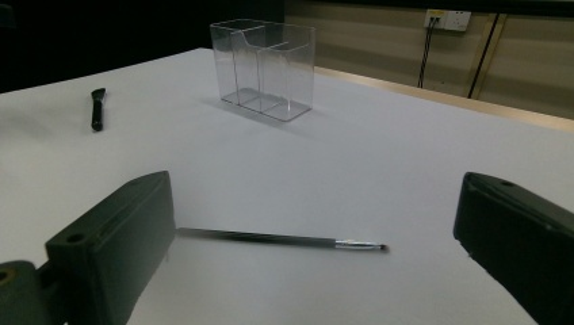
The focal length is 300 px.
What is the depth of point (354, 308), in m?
0.165
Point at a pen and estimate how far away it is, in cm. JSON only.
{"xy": [325, 243], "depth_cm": 20.2}
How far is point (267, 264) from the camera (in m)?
0.191
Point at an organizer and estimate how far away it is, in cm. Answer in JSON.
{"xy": [264, 50], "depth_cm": 32.7}
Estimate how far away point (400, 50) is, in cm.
140.3
